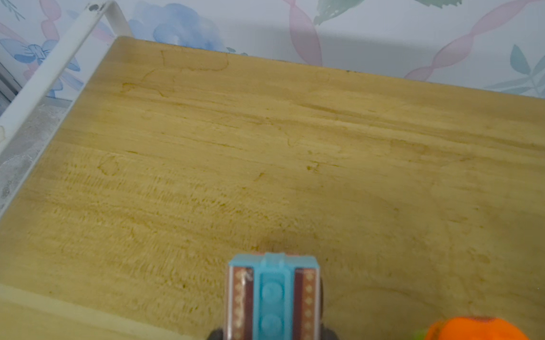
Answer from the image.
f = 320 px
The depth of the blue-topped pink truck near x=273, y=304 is 0.082 meters.
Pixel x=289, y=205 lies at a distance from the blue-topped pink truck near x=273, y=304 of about 0.062 meters.
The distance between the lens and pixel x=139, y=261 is 0.131 meters.
